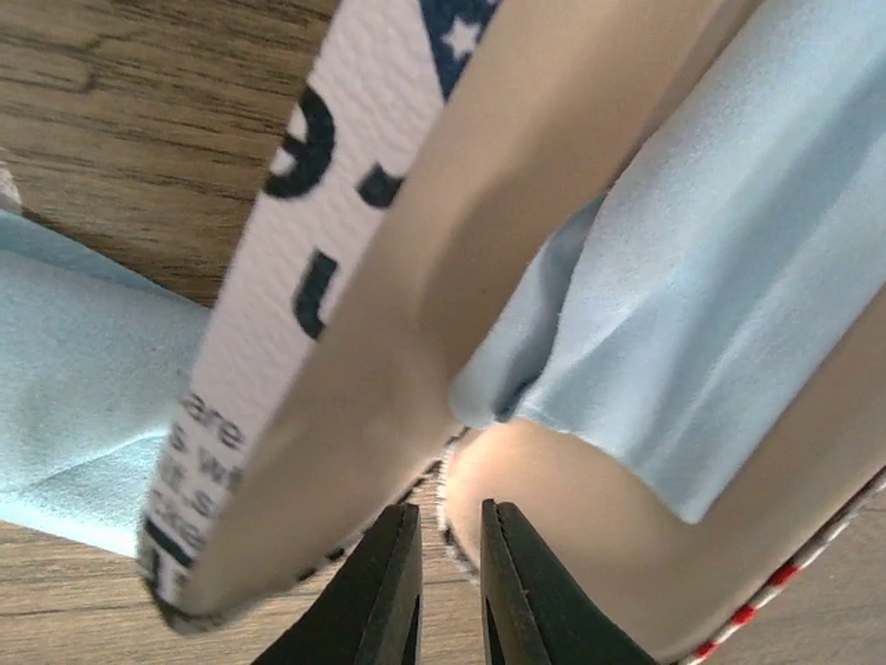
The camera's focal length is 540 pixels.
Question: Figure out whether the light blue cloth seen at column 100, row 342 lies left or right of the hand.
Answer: left

